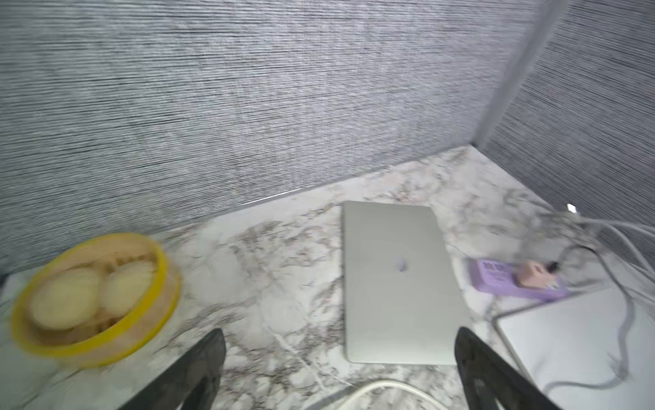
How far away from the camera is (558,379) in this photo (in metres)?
0.333

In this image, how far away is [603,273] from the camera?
478mm

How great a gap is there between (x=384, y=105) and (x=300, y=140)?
8.52 inches

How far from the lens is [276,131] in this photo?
45.9 centimetres

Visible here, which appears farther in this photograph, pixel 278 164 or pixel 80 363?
pixel 278 164

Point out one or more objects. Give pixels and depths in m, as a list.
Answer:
- yellow basket (96,298): 0.298 m

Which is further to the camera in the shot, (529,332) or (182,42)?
(529,332)

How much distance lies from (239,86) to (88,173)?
27.1 centimetres

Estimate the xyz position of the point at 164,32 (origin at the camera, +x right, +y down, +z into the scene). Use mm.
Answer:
(-221, -214, 298)

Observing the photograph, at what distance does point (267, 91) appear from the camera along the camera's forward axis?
1.318 feet

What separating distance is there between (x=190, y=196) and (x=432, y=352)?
0.503 metres

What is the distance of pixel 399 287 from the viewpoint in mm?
399

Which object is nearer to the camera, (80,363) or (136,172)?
(80,363)

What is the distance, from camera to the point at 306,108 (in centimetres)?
45.8

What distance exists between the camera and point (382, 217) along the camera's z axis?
49.6 centimetres

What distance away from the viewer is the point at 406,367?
1.101 ft

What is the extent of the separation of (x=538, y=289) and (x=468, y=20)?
0.526m

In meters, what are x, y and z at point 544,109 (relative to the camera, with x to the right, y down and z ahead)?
(0.570, -0.254, 0.620)
